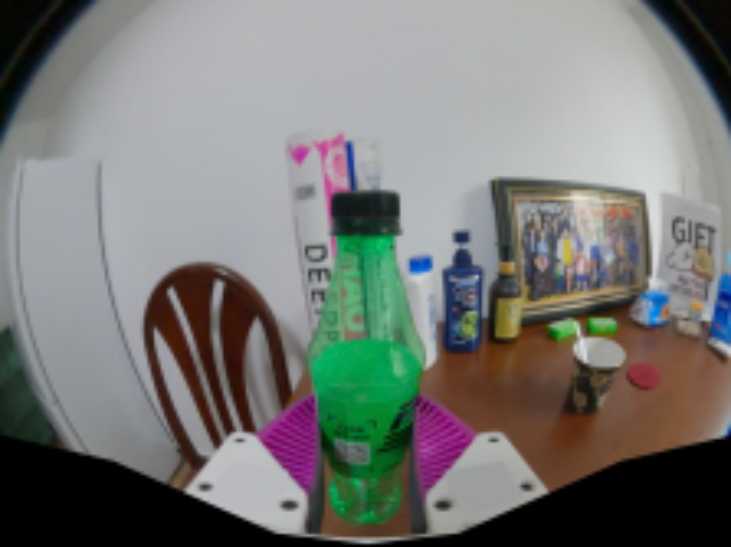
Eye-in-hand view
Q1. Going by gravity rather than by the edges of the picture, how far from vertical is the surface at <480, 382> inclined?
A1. 90°

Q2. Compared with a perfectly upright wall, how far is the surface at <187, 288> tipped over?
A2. 2°

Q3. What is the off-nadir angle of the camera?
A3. 78°

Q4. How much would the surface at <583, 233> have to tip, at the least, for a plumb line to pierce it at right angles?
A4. 78°

